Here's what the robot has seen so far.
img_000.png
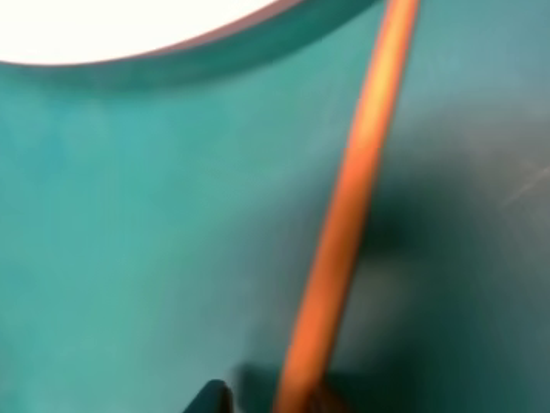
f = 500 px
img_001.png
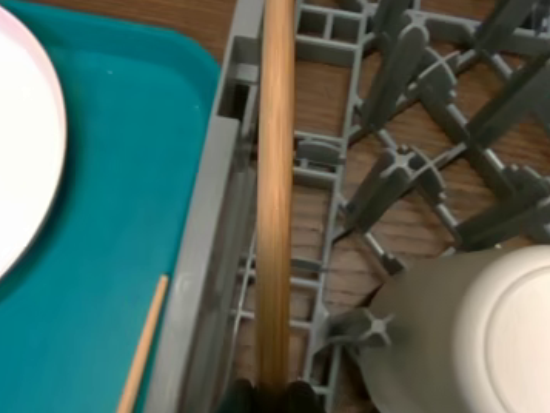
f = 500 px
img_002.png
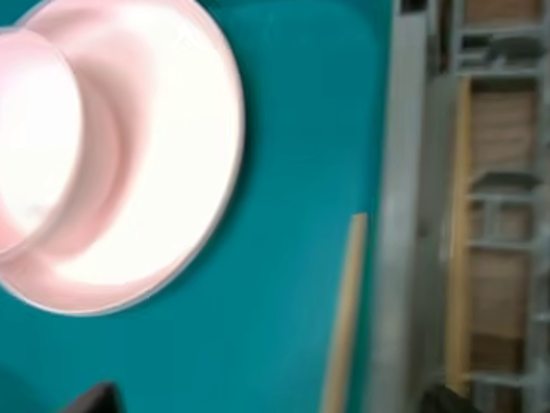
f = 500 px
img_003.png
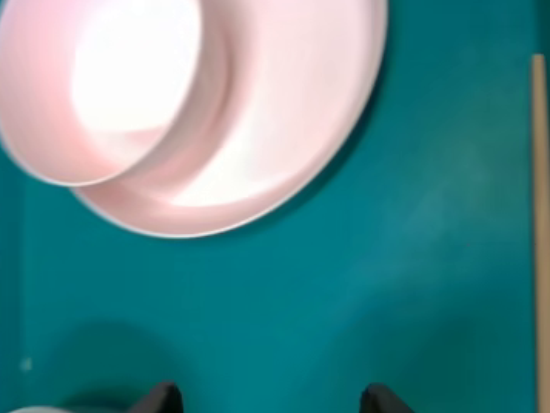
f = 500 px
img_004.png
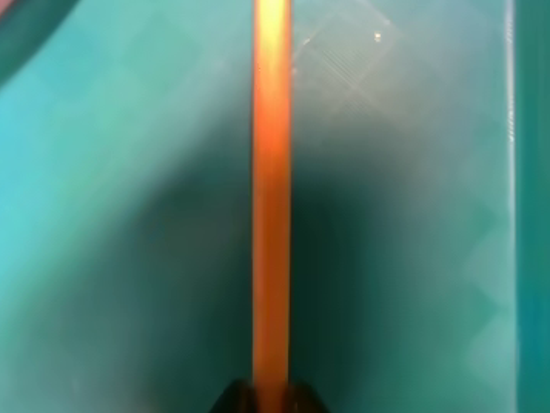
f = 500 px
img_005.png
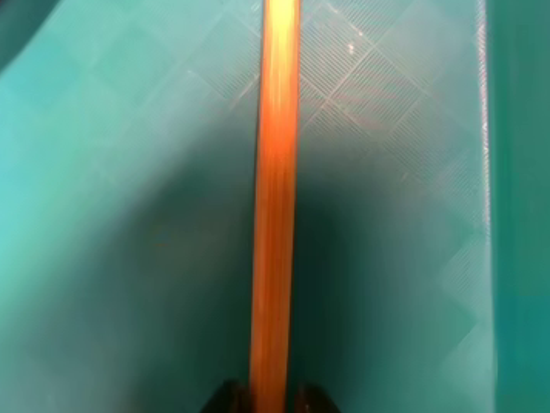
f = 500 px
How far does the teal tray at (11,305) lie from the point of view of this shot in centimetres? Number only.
10
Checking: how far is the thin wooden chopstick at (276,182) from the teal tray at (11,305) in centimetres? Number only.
6
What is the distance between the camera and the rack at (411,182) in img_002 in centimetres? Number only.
13
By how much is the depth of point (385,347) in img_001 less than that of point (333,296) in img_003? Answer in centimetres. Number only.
5
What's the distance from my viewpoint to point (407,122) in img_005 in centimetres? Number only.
9
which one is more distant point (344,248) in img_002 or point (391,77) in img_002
point (344,248) in img_002
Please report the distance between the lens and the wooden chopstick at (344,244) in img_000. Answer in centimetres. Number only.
10
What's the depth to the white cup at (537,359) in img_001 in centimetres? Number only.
12
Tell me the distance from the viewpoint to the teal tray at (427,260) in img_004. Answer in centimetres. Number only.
10
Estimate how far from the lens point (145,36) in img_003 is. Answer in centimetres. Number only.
26
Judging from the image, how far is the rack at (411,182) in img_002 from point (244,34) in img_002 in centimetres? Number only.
17
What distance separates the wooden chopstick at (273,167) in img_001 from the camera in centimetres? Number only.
10
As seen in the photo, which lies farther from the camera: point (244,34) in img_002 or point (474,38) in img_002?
point (244,34) in img_002
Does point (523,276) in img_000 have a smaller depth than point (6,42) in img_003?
yes
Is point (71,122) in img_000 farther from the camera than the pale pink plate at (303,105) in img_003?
no
